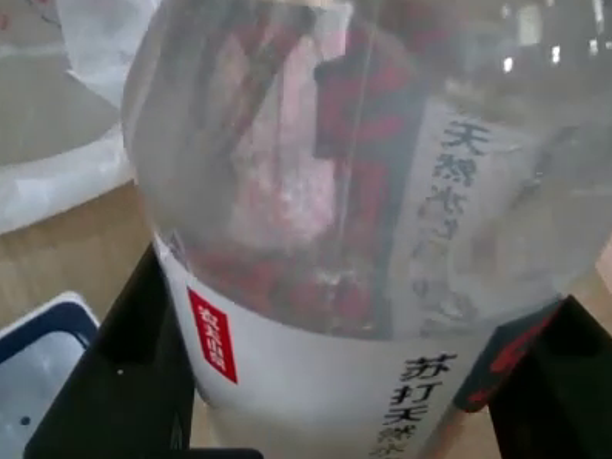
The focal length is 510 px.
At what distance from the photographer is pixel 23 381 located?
24.6 centimetres

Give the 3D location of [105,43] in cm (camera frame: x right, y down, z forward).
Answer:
(-16.4, -15.3, 40.5)

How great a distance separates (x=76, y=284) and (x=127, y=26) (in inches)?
8.73

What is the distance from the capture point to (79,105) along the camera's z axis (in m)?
0.39

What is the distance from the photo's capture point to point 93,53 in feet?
1.31

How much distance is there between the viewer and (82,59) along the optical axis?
397 mm

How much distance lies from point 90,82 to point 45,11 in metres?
0.07

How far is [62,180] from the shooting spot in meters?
0.31

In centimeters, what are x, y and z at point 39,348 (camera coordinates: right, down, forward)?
(-13.8, 6.2, 25.2)

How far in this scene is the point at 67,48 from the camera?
395 millimetres

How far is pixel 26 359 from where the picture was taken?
0.25 metres

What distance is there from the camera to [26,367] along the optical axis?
24.8 centimetres

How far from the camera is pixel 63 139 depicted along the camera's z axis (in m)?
0.37

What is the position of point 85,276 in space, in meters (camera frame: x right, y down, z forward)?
(-0.154, 0.033, 0.343)
